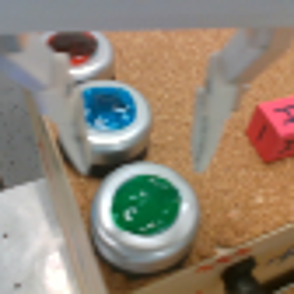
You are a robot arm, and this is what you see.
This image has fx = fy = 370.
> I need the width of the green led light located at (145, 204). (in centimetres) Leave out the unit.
4.0
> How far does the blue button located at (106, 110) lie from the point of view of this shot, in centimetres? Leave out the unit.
26.0
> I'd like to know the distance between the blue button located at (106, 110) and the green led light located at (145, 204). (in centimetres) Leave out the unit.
7.9
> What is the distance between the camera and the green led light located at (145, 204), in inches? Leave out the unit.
8.5
